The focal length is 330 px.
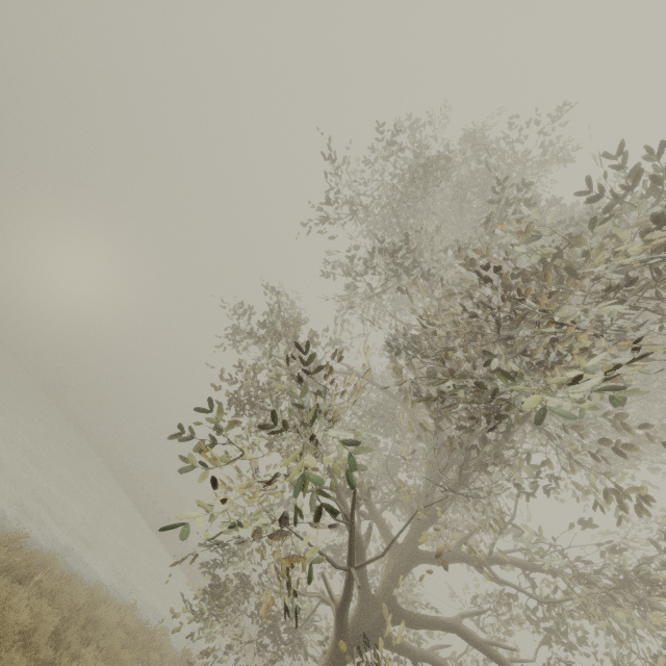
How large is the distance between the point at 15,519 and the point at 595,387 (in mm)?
15290

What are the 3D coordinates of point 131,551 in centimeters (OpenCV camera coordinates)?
(-1195, 1294, 1977)

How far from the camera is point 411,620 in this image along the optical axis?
580 centimetres

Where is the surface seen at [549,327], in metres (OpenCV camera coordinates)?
(1.89, -0.05, 2.90)

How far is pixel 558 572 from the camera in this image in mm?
5902

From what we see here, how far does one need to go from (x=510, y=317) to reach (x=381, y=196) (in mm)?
6726

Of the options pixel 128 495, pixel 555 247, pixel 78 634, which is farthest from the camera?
pixel 128 495

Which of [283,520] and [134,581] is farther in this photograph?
[134,581]

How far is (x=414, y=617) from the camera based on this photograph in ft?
19.1

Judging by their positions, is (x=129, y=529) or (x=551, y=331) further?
(x=129, y=529)

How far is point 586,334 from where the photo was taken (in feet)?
8.18

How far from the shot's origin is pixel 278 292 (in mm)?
9156

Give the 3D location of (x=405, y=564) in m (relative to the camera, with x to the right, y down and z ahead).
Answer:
(1.39, 4.46, 6.41)

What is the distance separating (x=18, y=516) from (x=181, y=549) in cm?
2049

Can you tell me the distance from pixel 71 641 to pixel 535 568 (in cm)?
916

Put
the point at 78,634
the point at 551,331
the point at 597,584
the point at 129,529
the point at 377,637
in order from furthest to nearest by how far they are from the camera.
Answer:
the point at 129,529, the point at 78,634, the point at 377,637, the point at 597,584, the point at 551,331

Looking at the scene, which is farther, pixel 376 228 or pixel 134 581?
pixel 134 581

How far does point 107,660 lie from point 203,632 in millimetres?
2656

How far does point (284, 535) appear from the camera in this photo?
2.64m

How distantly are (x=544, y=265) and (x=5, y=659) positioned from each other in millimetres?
9402

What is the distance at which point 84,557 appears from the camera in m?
12.5

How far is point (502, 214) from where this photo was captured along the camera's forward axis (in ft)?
21.4
